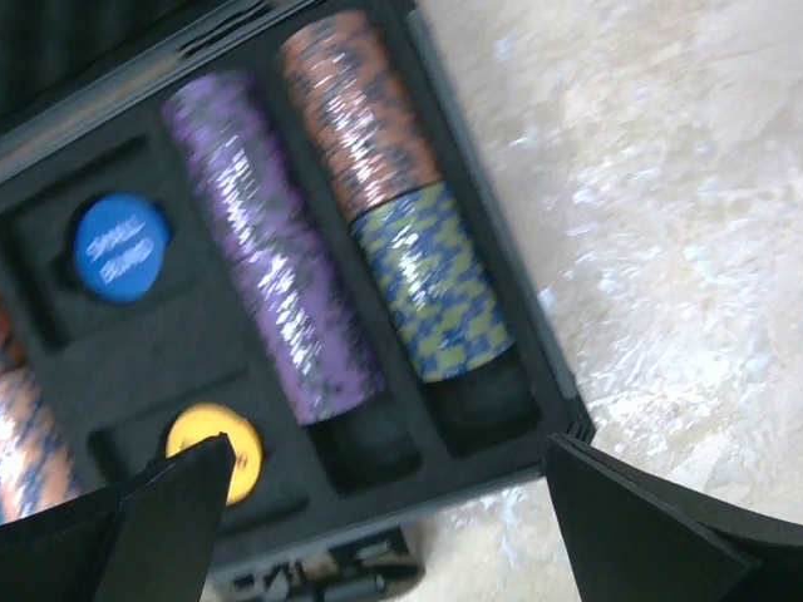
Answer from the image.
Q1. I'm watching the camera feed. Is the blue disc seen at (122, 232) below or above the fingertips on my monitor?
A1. above

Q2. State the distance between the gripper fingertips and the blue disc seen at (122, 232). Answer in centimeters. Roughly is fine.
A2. 18

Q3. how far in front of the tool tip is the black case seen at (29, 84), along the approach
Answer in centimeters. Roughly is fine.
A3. 15

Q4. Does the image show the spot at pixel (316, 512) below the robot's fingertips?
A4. yes

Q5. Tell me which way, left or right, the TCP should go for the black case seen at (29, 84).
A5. left

